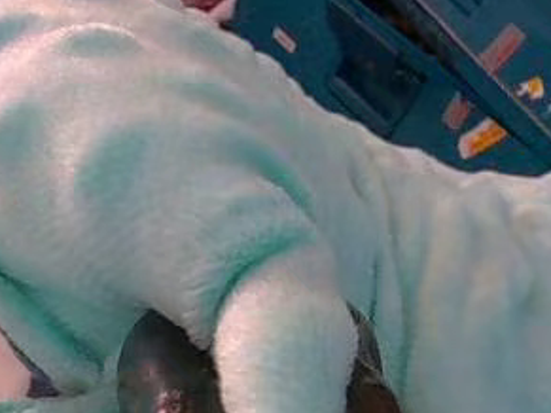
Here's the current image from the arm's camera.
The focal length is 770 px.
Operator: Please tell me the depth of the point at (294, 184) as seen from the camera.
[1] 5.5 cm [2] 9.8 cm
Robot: 2
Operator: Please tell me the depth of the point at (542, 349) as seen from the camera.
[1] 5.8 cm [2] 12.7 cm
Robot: 2
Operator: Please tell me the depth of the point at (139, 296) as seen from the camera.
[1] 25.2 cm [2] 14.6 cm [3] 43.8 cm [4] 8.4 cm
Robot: 4
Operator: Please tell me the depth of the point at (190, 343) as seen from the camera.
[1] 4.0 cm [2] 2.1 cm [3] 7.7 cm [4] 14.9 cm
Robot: 3
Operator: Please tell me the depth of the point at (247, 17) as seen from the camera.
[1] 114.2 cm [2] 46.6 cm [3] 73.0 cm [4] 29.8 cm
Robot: 1
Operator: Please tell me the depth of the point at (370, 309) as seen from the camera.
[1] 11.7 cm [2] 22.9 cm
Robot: 1
